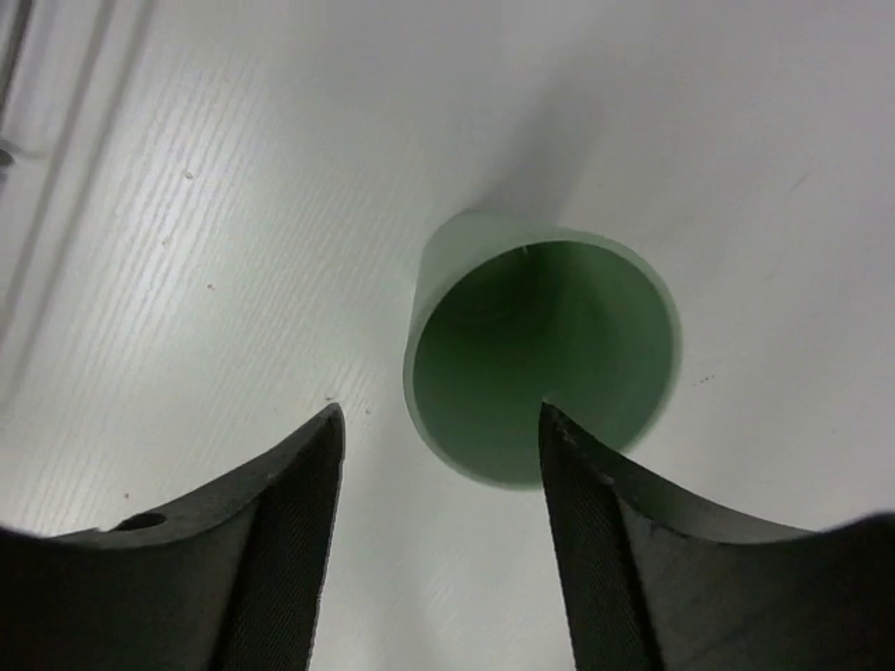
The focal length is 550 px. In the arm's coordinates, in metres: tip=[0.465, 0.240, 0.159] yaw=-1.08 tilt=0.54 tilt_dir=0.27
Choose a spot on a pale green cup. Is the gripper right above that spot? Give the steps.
Pale green cup: pixel (539, 364)
Spot straight below the gripper: (427, 374)
Error right in the image: about 0.054 m
Error up in the image: about -0.022 m
Image right, in the arm's axes = (cos(yaw), sin(yaw)) = (cos(-1.08), sin(-1.08)) = (0.471, -0.882)
Image up, in the arm's axes = (-sin(yaw), cos(yaw)) = (0.882, 0.471)
Move = error right * image right + error up * image up = 0.054 * (0.471, -0.882) + (-0.022) * (0.882, 0.471) = (0.006, -0.058) m
Target = tip + move = (0.465, 0.240) + (0.006, -0.058) = (0.471, 0.182) m
Distance to move = sqrt(0.006^2 + (-0.058)^2) = 0.058 m
Lined up (within 0.02 m)? 0.058 >= 0.02, so no
